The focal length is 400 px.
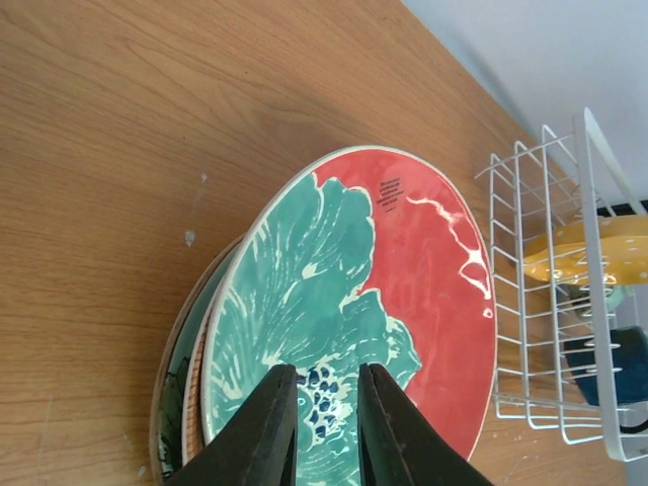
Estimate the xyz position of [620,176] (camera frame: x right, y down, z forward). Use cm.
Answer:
(36.4, -8.2, 47.7)

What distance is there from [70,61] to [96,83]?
1.3 cm

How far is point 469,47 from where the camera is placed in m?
0.465

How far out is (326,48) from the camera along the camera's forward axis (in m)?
0.298

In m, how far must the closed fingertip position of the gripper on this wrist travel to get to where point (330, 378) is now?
0.115

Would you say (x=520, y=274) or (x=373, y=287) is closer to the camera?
(x=373, y=287)

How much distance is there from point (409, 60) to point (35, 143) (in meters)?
0.331

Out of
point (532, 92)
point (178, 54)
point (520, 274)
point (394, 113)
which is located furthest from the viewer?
point (532, 92)

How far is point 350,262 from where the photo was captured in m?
0.215

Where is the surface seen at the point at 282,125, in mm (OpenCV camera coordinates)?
(-25, -77, 257)

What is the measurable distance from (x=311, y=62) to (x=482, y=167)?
27.2 cm

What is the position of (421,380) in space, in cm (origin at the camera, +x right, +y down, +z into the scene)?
(6.4, 8.7, 25.2)

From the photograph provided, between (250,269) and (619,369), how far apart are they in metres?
0.492

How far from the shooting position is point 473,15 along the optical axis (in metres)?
0.422

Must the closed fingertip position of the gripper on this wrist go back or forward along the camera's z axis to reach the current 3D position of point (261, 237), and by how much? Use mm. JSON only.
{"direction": "forward", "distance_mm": 68}

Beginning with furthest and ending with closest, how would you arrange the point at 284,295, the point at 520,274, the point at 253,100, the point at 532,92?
the point at 532,92 → the point at 520,274 → the point at 253,100 → the point at 284,295

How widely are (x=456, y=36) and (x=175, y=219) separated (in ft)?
1.343

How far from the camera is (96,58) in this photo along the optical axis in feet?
0.599

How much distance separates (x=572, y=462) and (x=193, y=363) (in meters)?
0.617

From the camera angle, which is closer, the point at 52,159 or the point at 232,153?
the point at 52,159

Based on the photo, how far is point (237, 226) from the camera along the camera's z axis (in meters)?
0.223

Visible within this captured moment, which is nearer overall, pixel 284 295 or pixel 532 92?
pixel 284 295

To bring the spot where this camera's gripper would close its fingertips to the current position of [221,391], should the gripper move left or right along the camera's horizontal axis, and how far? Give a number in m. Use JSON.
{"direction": "left", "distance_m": 0.040}

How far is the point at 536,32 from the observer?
0.437m

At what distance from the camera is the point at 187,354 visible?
0.538 ft

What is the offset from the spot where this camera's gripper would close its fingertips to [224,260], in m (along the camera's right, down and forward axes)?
(-0.046, -0.027, 0.087)

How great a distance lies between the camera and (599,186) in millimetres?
777
